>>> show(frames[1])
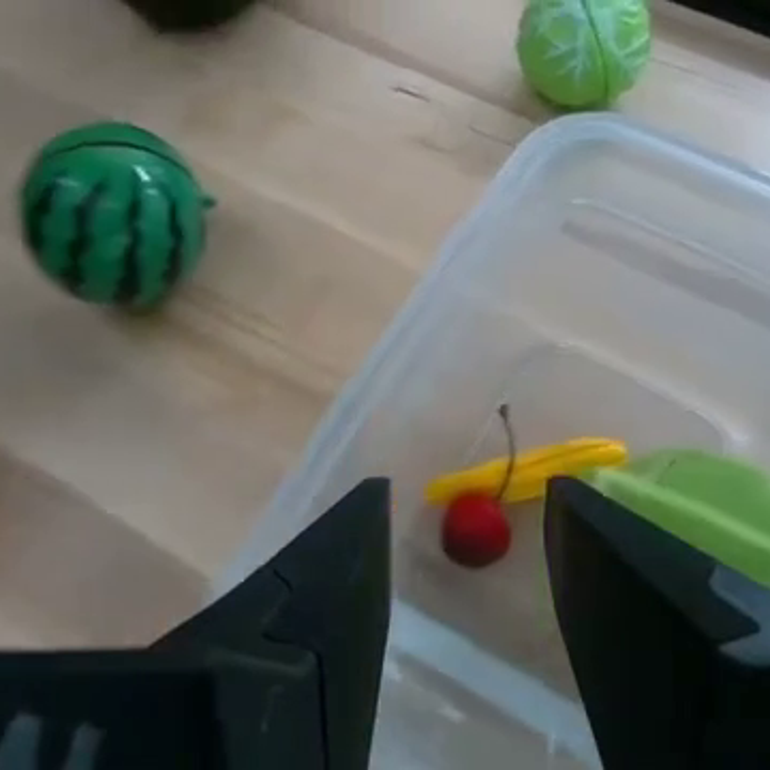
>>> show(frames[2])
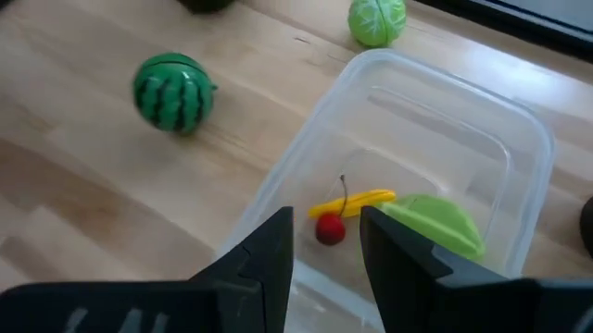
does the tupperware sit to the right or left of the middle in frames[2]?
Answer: right
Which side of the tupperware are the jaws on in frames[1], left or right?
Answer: left
